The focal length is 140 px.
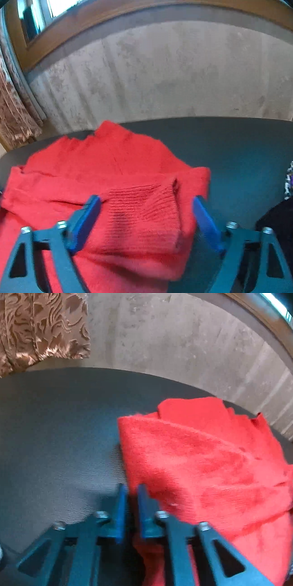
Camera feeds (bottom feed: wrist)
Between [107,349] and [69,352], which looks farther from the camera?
[107,349]

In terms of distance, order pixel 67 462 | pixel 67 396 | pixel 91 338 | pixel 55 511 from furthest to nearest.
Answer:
pixel 91 338 > pixel 67 396 > pixel 67 462 > pixel 55 511

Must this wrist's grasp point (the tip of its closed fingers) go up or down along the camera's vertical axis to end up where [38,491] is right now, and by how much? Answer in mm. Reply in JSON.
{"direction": "down", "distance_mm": 23}

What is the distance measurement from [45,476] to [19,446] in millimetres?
86

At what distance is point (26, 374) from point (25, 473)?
0.34m

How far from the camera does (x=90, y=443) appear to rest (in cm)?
18.7

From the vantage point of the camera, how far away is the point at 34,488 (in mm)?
128

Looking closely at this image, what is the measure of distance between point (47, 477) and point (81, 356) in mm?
293

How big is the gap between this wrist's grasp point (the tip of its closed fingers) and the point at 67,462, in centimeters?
9.8

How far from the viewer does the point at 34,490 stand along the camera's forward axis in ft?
0.41

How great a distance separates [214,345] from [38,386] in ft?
1.74

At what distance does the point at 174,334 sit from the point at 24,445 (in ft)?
1.56

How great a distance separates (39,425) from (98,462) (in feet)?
0.44

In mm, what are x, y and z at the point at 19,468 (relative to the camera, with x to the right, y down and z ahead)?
(-188, 40, 136)

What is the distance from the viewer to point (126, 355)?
40.2cm

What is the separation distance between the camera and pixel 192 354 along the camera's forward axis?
37.7 cm

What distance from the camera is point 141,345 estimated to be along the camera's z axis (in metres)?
0.37

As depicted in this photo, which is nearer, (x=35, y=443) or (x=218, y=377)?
(x=35, y=443)

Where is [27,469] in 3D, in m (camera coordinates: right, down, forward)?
(-0.169, 0.040, 0.140)

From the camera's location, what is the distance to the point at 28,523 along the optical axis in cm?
9.9

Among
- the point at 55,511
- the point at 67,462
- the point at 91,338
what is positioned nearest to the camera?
the point at 55,511

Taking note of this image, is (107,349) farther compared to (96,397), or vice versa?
(107,349)

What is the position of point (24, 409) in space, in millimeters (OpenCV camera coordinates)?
(-250, -68, 196)

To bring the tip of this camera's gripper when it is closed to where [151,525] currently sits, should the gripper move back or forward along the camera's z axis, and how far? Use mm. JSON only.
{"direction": "back", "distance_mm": 55}

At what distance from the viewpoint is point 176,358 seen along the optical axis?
398mm

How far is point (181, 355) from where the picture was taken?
38.7 centimetres

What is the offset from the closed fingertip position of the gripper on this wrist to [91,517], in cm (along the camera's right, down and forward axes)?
(-1.9, 0.6, -5.6)
